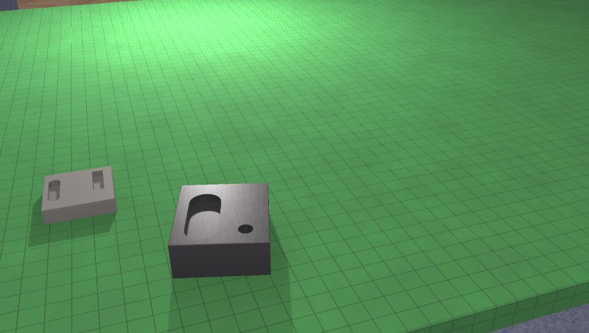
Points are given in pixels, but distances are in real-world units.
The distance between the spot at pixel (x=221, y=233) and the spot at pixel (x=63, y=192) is 19.6 cm.
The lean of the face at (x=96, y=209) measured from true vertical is 0°.
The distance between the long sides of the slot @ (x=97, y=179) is 1.1 cm.
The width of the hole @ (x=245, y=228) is 1.3 cm.
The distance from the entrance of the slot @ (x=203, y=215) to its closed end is 0.8 cm.
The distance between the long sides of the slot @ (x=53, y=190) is 1.1 cm.
